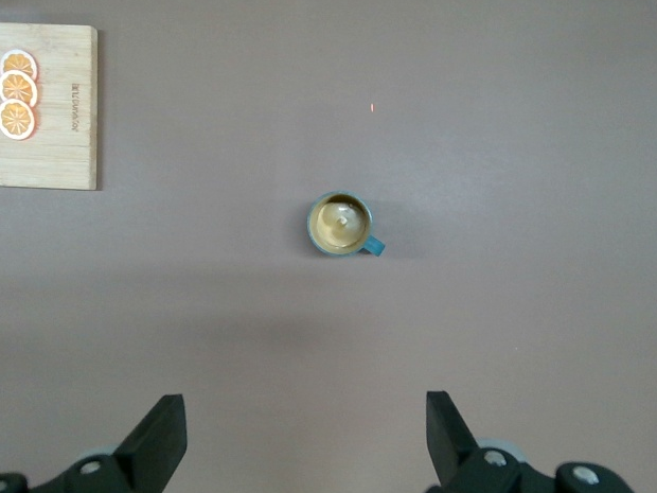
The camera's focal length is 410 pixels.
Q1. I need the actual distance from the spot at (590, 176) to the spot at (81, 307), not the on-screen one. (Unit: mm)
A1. around 791 millimeters

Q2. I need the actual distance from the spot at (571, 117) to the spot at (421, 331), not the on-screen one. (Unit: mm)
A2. around 373 millimeters

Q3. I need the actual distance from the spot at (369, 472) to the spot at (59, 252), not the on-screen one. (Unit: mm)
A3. around 591 millimeters

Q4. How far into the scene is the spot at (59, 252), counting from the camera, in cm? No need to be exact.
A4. around 64 centimeters

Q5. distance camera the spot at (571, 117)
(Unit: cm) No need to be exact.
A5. around 57 centimeters

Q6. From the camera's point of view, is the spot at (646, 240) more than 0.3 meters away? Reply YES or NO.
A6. YES

